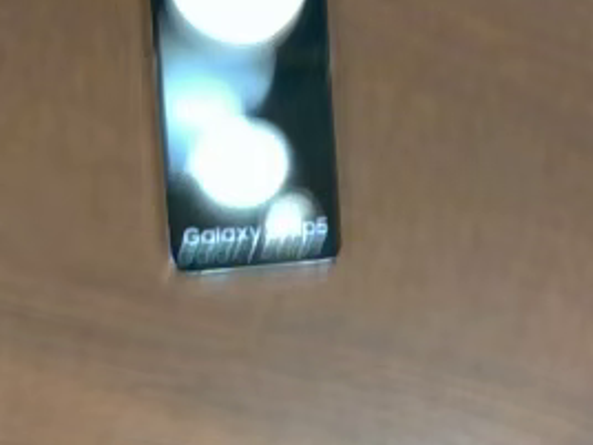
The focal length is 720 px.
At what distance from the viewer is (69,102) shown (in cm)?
28.2

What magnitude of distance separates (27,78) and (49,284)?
8.2 cm

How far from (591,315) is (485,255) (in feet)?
0.20

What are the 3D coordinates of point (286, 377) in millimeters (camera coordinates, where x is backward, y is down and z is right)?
(-304, 66, -5)

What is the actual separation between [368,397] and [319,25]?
0.522 ft

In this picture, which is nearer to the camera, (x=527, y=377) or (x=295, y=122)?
(x=295, y=122)

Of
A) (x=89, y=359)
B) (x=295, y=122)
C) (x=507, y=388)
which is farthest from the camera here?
(x=507, y=388)

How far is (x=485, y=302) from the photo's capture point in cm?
32.6

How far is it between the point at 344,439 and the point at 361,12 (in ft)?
0.60

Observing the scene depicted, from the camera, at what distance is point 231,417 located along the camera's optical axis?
298 millimetres

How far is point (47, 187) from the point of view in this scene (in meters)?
0.28

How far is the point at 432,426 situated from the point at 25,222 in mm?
195

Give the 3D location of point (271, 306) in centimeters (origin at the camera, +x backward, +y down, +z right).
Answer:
(-30.2, 3.6, -1.1)

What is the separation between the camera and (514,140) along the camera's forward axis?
33.0cm

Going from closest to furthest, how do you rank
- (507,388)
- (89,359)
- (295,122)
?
(89,359)
(295,122)
(507,388)

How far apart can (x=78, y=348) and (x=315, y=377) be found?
0.10 m

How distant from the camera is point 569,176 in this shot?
13.24 inches

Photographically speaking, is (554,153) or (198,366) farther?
(554,153)

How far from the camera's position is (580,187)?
0.34 metres

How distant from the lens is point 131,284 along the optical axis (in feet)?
0.94

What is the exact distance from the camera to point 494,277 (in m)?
0.33

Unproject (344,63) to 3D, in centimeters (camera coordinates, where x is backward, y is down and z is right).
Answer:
(-31.0, -6.6, 1.9)

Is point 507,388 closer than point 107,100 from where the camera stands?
No
